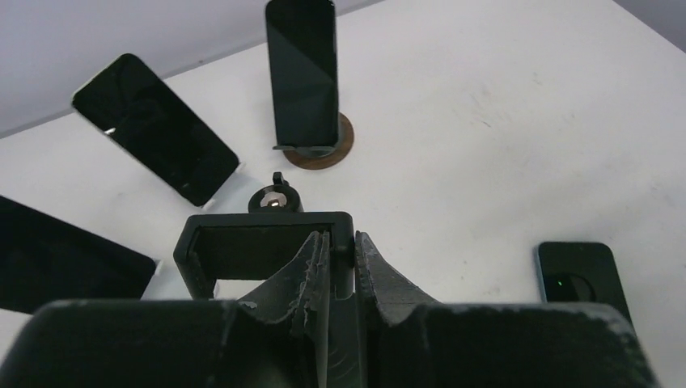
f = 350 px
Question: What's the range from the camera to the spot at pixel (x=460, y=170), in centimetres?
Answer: 40.9 cm

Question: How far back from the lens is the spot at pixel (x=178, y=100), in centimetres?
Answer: 33.0 cm

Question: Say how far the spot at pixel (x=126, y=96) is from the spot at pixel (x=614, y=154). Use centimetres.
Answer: 50.9 cm

